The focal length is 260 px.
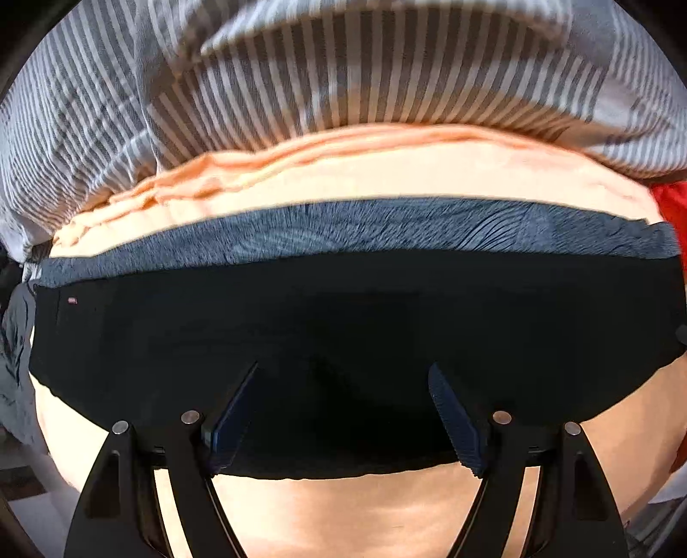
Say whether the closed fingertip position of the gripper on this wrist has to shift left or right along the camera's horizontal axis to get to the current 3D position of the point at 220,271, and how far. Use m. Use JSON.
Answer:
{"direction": "left", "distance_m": 0.094}

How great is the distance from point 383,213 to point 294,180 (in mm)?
87

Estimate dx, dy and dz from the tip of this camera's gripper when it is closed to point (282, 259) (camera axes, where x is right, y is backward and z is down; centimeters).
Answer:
(-4.4, -5.1, -5.8)

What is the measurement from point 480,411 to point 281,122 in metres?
0.233

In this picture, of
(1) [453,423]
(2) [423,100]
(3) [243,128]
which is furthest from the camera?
(3) [243,128]

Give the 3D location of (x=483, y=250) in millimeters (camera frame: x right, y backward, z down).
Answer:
(95, -163, -29)

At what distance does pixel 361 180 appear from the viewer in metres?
0.197

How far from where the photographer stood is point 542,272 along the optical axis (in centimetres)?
15.0

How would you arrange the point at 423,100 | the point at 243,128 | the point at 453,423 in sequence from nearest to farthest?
the point at 453,423 < the point at 423,100 < the point at 243,128

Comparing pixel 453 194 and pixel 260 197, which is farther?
pixel 260 197

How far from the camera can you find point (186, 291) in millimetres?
181

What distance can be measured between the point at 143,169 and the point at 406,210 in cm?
26.0

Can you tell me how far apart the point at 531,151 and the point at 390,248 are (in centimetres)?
17.6

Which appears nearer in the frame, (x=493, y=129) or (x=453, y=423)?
(x=453, y=423)

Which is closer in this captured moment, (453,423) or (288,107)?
(453,423)

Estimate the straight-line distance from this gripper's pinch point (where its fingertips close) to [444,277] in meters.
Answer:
0.082

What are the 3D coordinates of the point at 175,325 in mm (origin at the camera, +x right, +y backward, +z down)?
(-129, -171, 25)

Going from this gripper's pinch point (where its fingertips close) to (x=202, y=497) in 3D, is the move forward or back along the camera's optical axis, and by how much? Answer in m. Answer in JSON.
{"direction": "back", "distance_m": 0.090}

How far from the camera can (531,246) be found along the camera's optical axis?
6.19 inches

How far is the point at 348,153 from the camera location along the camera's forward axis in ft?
0.667

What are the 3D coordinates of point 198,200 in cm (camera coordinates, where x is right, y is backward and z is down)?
(-14.9, -22.9, -9.3)

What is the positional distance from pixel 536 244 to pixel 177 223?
1.050 feet

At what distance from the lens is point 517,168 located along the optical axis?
0.175 m

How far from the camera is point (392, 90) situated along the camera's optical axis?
15.0cm

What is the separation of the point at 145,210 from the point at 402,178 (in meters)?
0.271

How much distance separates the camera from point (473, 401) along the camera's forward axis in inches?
3.07

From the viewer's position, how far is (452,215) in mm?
168
